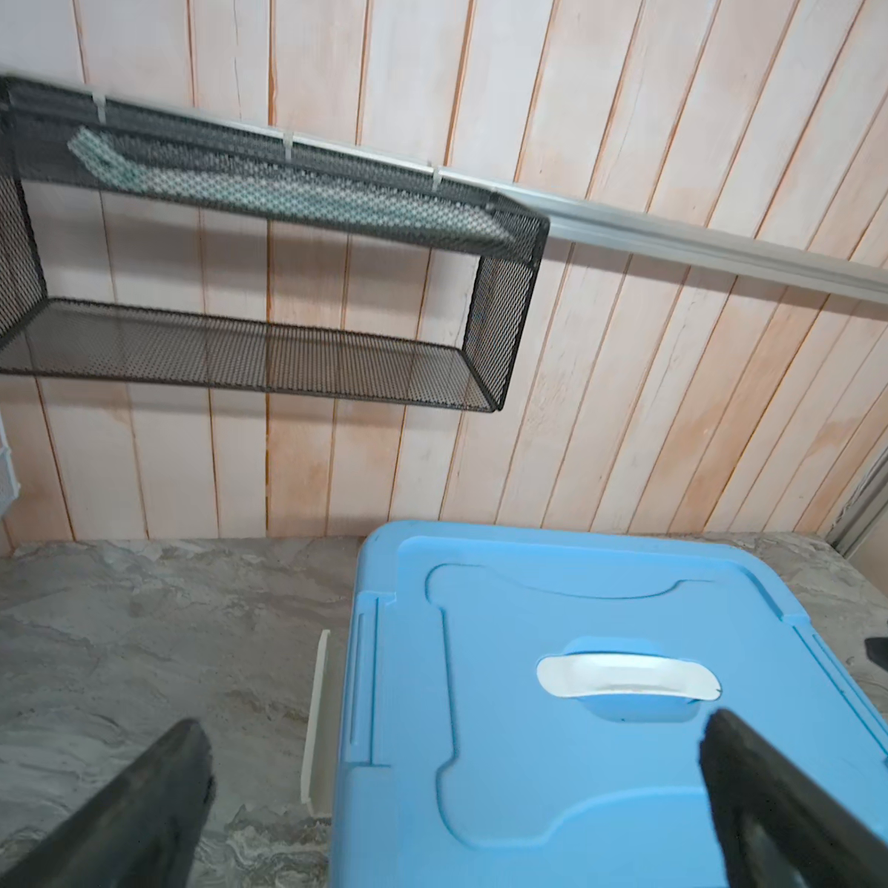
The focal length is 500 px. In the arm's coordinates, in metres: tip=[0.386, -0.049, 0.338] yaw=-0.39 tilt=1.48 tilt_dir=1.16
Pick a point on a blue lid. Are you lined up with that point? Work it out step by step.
Blue lid: at (504, 781)
Going straight down, the gripper lands: below the picture
Error right in the picture ≈ 0.056 m
Error up in the picture ≈ 0.074 m
Picture right, in the arm's axes = (cos(yaw), sin(yaw)) = (cos(-0.39), sin(-0.39)) = (0.925, -0.380)
Picture up, in the arm's axes = (-sin(yaw), cos(yaw)) = (0.380, 0.925)
Move = error right · picture right + error up · picture up = 0.056 · (0.925, -0.380) + 0.074 · (0.380, 0.925) = (0.080, 0.047) m
New position = tip + move = (0.386, -0.049) + (0.080, 0.047) = (0.466, -0.002) m
Length of the move = √(0.080² + 0.047²) = 0.093 m
Lined up (within 0.02 m)? 0.093 ≥ 0.02, so no
